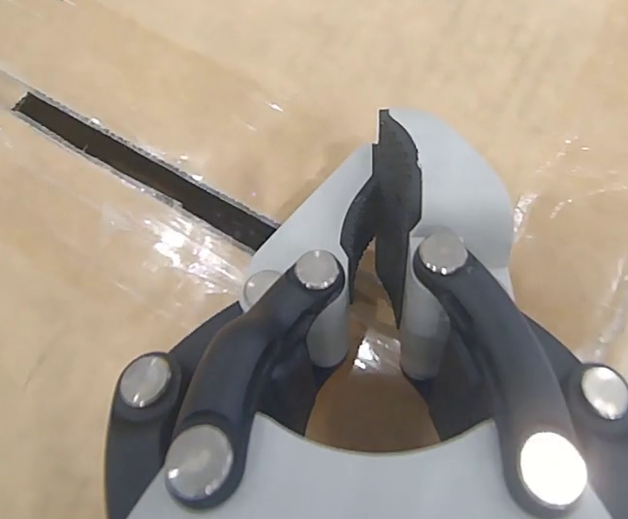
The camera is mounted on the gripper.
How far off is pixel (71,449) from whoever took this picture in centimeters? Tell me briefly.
Estimated at 12.6 cm.

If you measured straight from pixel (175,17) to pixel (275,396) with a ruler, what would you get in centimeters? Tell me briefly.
They're about 11.2 cm apart.

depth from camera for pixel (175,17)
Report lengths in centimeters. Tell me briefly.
That's 13.2 cm.

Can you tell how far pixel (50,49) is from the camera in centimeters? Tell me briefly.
That's 13.7 cm.

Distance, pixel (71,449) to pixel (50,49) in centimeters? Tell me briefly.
Roughly 10.7 cm in a straight line.

